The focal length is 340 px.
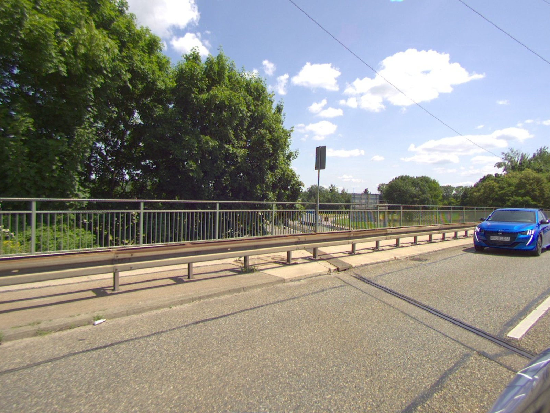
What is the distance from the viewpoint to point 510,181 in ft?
215

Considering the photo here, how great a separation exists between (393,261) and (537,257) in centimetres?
451

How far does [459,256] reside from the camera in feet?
32.9

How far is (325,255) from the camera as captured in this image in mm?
9047

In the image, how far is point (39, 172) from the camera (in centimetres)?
933

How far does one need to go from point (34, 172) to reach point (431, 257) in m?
11.4

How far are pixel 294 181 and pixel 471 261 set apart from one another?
8220 mm

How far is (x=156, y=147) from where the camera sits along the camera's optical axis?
481 inches

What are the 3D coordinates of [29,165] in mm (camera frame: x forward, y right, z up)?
(9450, -7106, 1153)

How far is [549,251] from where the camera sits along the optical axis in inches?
452

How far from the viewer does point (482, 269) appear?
801 centimetres

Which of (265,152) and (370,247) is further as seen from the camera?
(265,152)

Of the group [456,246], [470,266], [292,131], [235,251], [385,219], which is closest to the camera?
[235,251]

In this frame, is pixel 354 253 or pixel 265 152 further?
pixel 265 152

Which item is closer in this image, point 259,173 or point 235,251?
point 235,251

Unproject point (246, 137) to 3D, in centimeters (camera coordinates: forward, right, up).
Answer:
(1352, -115, 263)

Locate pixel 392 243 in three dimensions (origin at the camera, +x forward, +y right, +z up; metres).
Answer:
(11.69, 3.89, -1.20)

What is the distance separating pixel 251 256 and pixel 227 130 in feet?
17.8

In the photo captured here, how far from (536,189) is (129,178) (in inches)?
2694

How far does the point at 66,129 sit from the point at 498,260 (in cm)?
1276

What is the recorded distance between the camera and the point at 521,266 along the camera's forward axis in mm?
8595

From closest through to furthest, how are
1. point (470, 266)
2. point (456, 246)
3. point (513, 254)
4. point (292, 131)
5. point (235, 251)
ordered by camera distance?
1. point (235, 251)
2. point (470, 266)
3. point (513, 254)
4. point (456, 246)
5. point (292, 131)

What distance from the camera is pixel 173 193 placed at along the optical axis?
14.6 m
